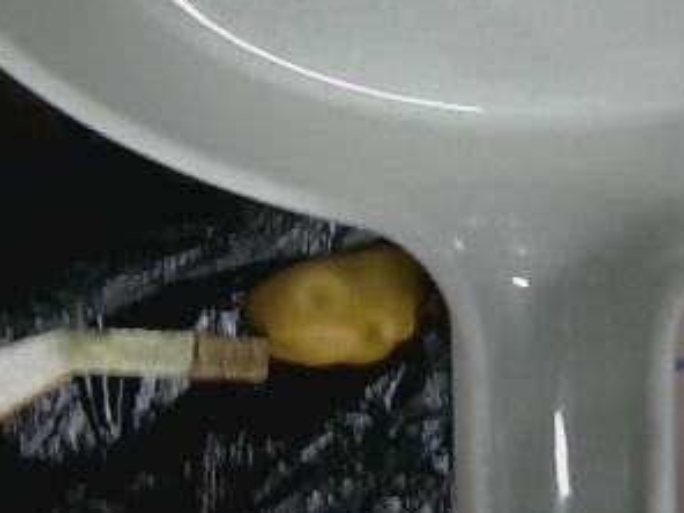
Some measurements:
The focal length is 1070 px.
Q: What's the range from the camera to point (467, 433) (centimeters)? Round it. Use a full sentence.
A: The distance from the camera to point (467, 433) is 14 centimeters.
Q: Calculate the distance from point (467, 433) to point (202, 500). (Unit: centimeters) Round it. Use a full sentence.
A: The Euclidean distance from point (467, 433) to point (202, 500) measures 39 centimeters.
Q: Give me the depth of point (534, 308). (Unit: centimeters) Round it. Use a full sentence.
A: In this image, the depth of point (534, 308) is roughly 15 centimeters.
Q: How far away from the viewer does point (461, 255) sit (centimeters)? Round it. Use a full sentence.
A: Point (461, 255) is at a depth of 15 centimeters.
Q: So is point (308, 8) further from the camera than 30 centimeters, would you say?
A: No.
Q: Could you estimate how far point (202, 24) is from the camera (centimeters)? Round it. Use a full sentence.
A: From where the picture was taken, point (202, 24) is about 19 centimeters away.
